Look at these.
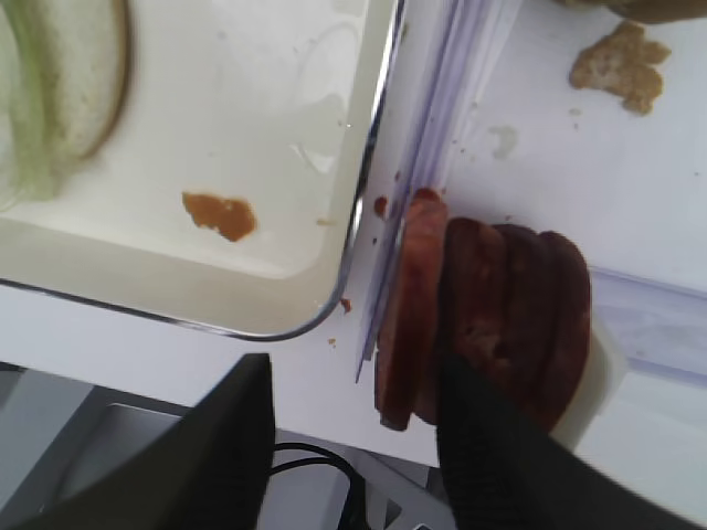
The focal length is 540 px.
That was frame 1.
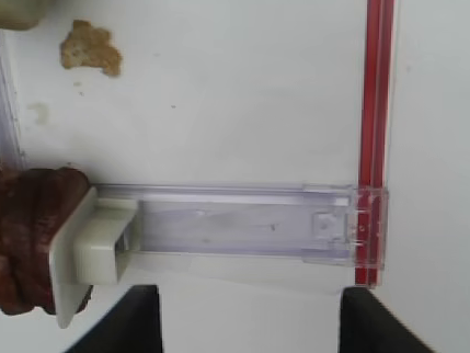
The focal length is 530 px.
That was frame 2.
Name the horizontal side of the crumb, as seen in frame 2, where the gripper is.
right
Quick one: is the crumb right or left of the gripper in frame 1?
right
